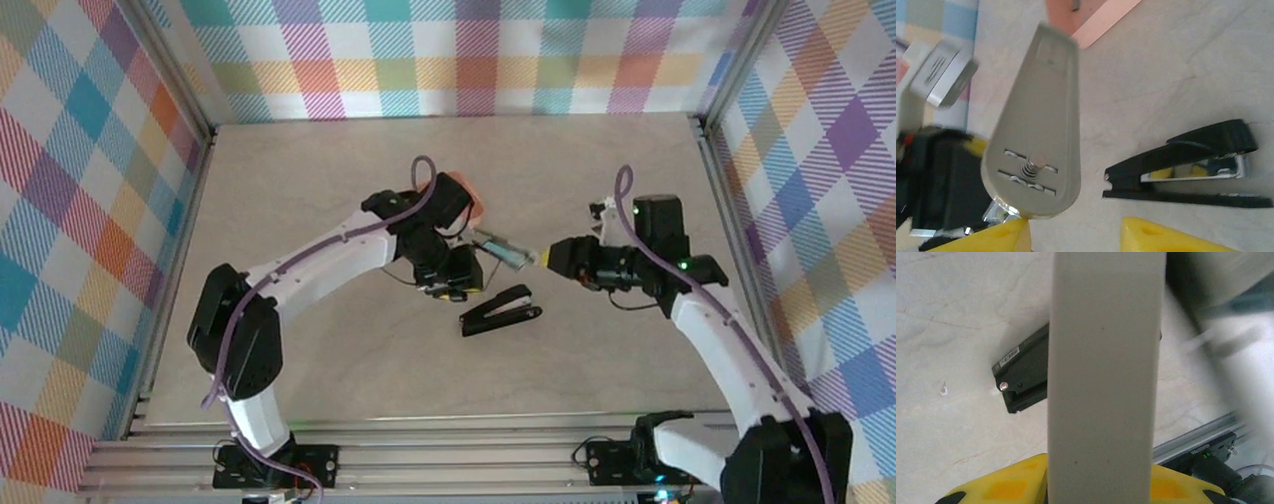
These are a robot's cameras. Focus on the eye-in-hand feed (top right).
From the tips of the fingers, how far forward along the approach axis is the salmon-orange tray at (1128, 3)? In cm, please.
The salmon-orange tray at (1128, 3) is 26.6 centimeters ahead.

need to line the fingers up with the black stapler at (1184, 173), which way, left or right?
right

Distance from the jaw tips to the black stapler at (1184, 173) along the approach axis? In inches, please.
Close to 5.1 inches.

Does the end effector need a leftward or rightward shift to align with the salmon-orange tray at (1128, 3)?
Right, as far as I can tell.

